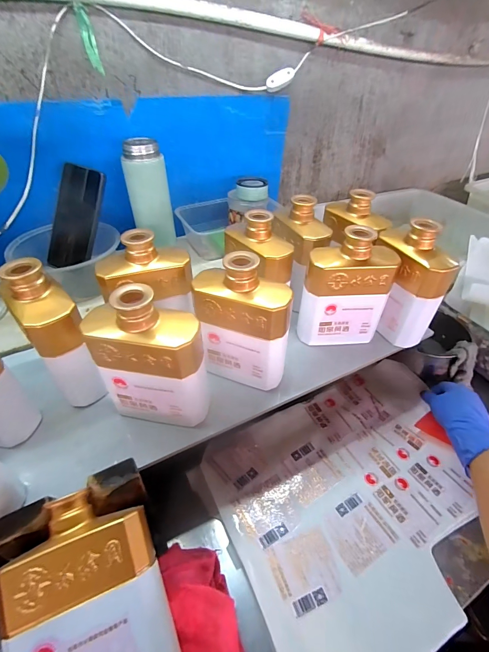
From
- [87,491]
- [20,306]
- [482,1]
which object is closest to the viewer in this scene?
[87,491]

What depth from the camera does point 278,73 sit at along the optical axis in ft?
1.87

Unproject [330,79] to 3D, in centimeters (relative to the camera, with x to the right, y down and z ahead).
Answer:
(17.3, -49.3, 63.6)

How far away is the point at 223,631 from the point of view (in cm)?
29.6

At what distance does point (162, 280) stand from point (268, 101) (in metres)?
0.45

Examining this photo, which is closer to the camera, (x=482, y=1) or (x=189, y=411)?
(x=189, y=411)

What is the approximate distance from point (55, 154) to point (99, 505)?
49.9 cm

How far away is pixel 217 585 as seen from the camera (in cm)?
34.2

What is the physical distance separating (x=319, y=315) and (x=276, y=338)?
10.8 centimetres

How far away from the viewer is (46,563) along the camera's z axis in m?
0.25

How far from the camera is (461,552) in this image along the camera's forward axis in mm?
377

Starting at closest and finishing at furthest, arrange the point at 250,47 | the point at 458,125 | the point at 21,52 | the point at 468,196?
the point at 21,52
the point at 250,47
the point at 458,125
the point at 468,196

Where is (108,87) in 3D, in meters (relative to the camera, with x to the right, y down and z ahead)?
(-0.206, -0.362, 0.483)

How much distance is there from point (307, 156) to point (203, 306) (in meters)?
0.56

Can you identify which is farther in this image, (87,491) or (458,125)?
(458,125)

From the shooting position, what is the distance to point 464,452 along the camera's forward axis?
1.310ft

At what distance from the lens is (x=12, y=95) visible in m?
0.44

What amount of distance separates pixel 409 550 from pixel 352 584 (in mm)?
82

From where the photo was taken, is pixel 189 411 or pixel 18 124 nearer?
pixel 189 411

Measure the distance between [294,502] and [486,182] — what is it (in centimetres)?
118.8

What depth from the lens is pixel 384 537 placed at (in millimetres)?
389

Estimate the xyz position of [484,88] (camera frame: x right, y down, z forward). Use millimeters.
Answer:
(611, -607, 812)

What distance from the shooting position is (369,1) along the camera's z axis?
1.964ft
